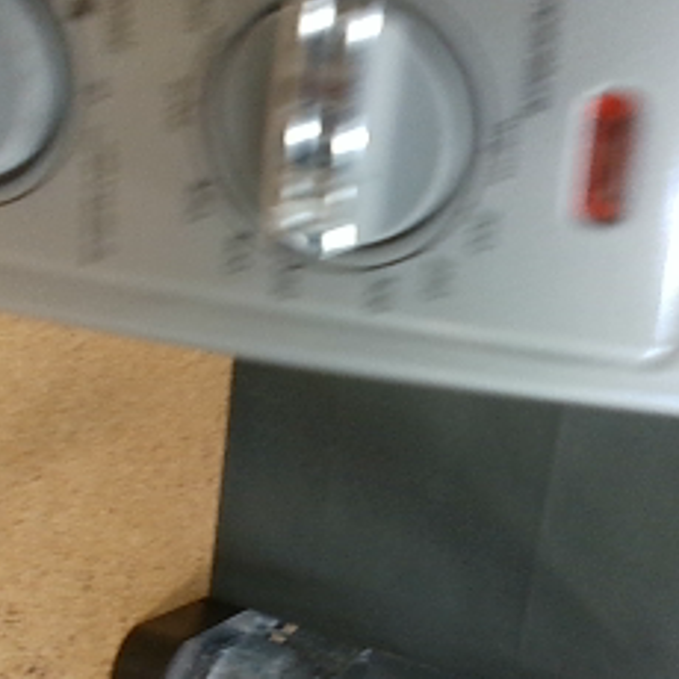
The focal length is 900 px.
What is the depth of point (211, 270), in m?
0.140
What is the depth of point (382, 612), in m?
0.550
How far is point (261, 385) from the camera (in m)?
0.537
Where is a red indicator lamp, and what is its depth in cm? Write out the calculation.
Position in the image: (606, 154)
Endpoints: (603, 223), (615, 94)
Apparent size = √((615 − 603)² + (223 − 94)²) = 130 px
Physical size ≈ 1.8 cm
Depth = focal length × physical size / apparent size = 900 × 1.8 / 130 = 12.5 cm
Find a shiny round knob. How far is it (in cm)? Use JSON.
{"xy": [338, 128], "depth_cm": 11.7}
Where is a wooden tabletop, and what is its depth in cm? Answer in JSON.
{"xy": [36, 473], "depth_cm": 37.4}
